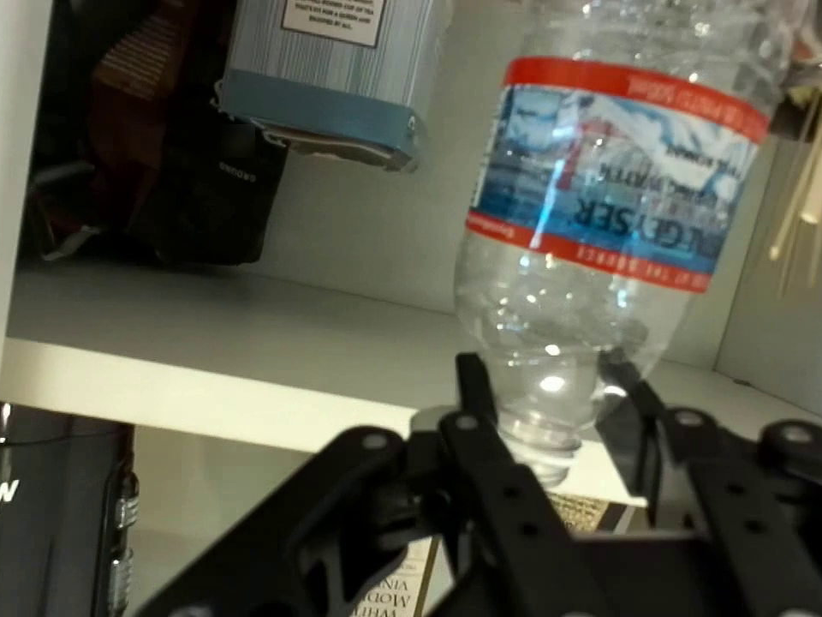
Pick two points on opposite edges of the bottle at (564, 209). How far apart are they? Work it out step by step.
Physical span: about 5.5 cm
Endpoints: (479, 182), (716, 258)
Span in the image = sqrt((716 - 479)^2 + (258 - 182)^2) = 249 px
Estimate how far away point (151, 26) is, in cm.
31.9
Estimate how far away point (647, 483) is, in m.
0.13
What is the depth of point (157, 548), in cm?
43.4
